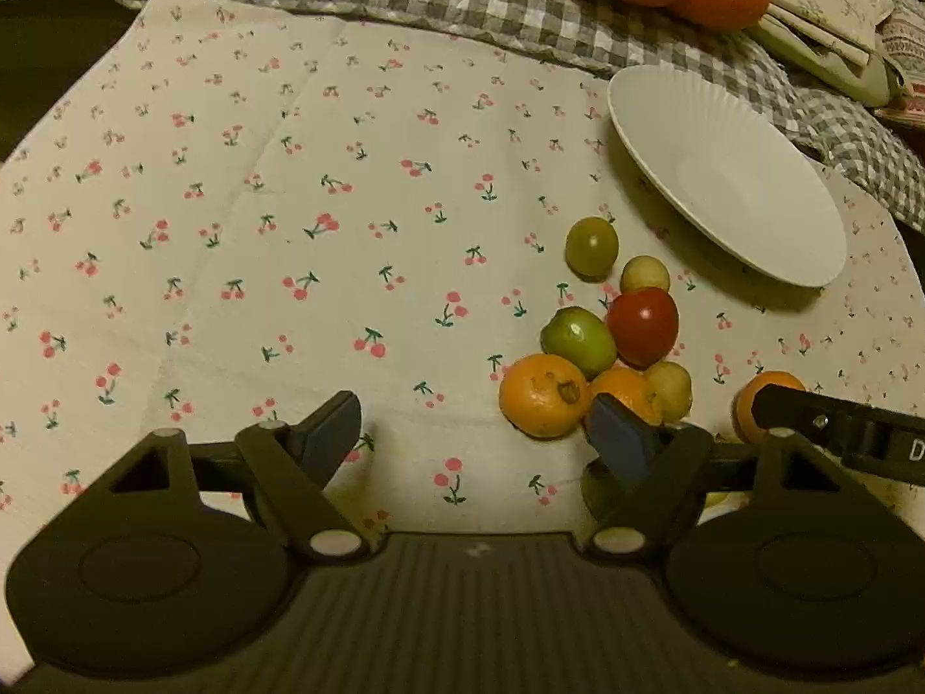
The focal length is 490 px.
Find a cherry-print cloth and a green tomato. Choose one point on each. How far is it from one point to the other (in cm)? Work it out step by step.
Cherry-print cloth: at (262, 212), depth ≈ 22.4 cm
Green tomato: at (593, 245), depth ≈ 23.8 cm
Offset across the image ≈ 16.7 cm
Depth offset = 23.8 − 22.4 = 1.4 cm
Distance = √(offset across the image² + depth offset²) = √(16.7² + 1.4²) = 16.8 cm
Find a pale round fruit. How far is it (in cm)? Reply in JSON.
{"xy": [643, 271], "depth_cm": 24.1}
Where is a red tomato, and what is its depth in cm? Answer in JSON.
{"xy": [643, 317], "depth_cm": 21.5}
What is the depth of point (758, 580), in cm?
4.6
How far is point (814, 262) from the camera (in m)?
0.273
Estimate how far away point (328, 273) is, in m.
0.216
